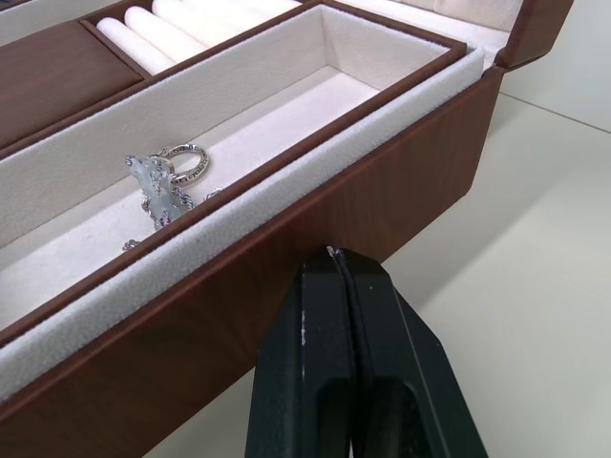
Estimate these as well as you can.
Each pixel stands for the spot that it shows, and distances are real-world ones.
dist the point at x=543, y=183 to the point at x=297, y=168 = 0.12 metres
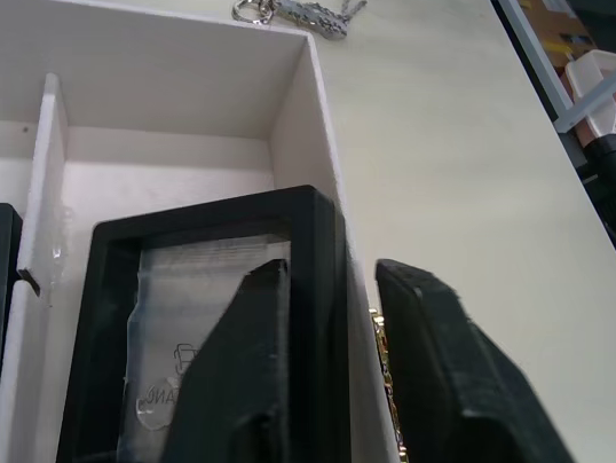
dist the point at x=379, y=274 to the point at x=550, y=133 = 0.21 metres
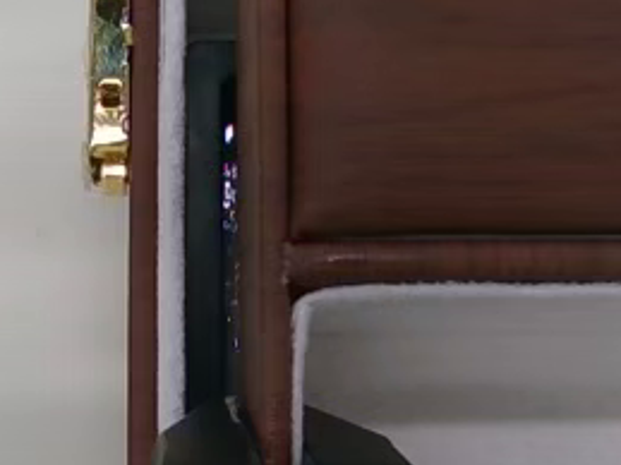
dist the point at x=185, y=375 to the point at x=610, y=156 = 0.05 metres
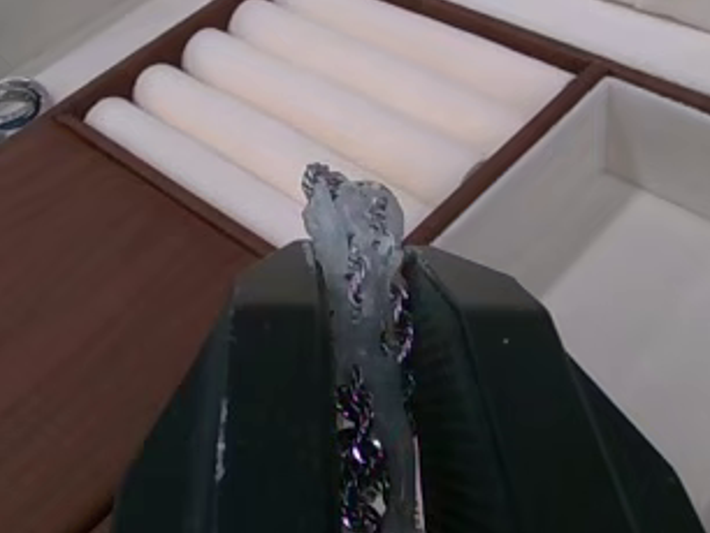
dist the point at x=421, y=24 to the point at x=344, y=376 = 0.11 metres
